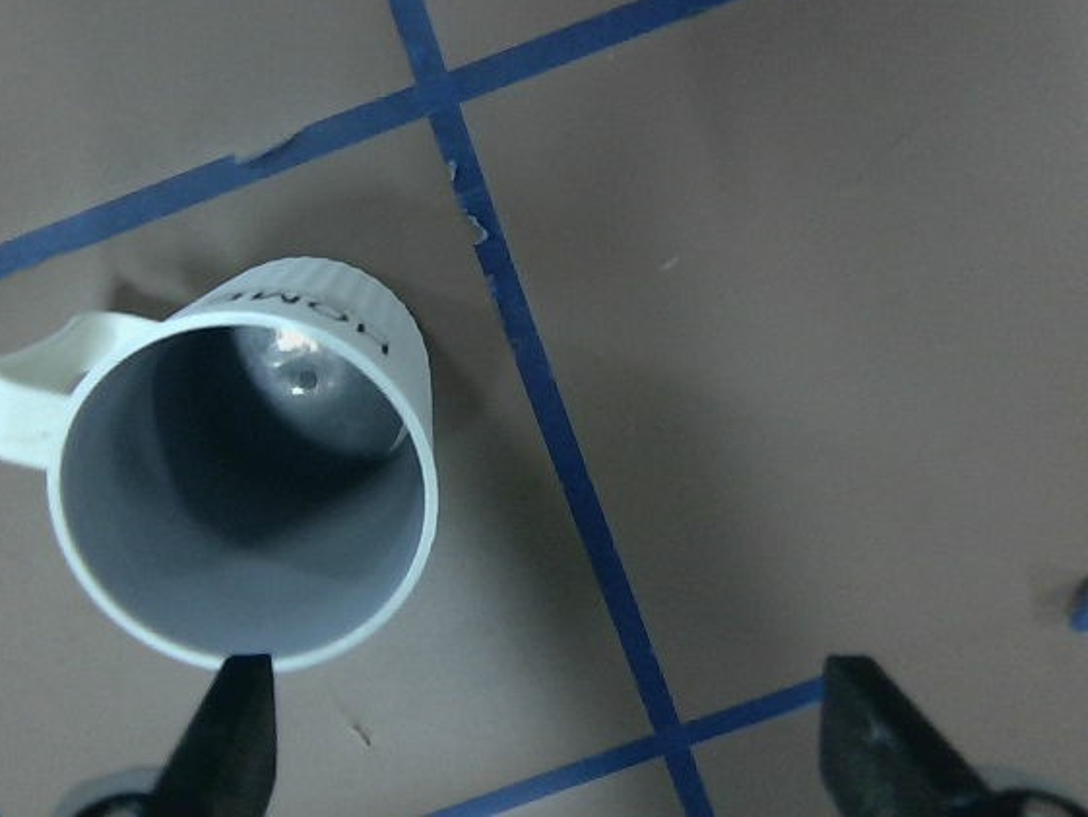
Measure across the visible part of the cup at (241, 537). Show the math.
Real span ≈ 8.4 cm
Edges: (179, 314), (279, 671)
Span in pixels = √((279 - 179)² + (671 - 314)²) = 371 px
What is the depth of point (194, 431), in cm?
24.7
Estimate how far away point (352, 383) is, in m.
0.26
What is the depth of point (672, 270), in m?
0.25
